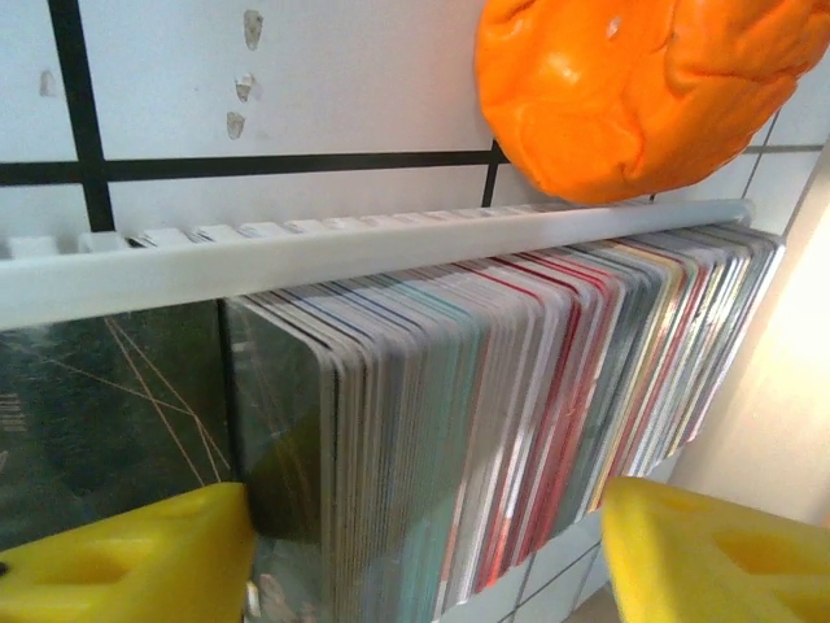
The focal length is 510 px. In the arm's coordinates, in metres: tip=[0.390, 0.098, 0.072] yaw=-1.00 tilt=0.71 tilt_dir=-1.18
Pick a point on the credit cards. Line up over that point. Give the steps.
Credit cards: pixel (493, 415)
Going straight down, the gripper lands at: (425, 506)
Error right in the image ≈ 0.014 m
Error up in the image ≈ 0.013 m
Image right, in the arm's axes = (cos(yaw), sin(yaw)) = (cos(-1.00), sin(-1.00)) = (0.540, -0.841)
Image up, in the arm's axes = (-sin(yaw), cos(yaw)) = (0.841, 0.540)
Move = error right × image right + error up × image up = 0.014 × (0.540, -0.841) + 0.013 × (0.841, 0.540) = (0.018, -0.005) m
Target = tip + move = (0.390, 0.098) + (0.018, -0.005) = (0.408, 0.093) m
Distance to move = √(0.018² + (-0.005)²) = 0.019 m
Lined up before the move (within 0.02 m)? 0.019 < 0.02, so yes
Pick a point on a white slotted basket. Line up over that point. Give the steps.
White slotted basket: pixel (324, 247)
Going straight down, the gripper lands at: (425, 506)
Error right in the image ≈ -0.004 m
Error up in the image ≈ 0.046 m
Image right, in the arm's axes = (cos(yaw), sin(yaw)) = (cos(-1.00), sin(-1.00)) = (0.540, -0.841)
Image up, in the arm's axes = (-sin(yaw), cos(yaw)) = (0.841, 0.540)
Move = error right × image right + error up × image up = -0.004 × (0.540, -0.841) + 0.046 × (0.841, 0.540) = (0.037, 0.028) m
Target = tip + move = (0.390, 0.098) + (0.037, 0.028) = (0.427, 0.126) m
Distance to move = √(0.037² + 0.028²) = 0.046 m
Lined up before the move (within 0.02 m)? 0.046 ≥ 0.02, so no
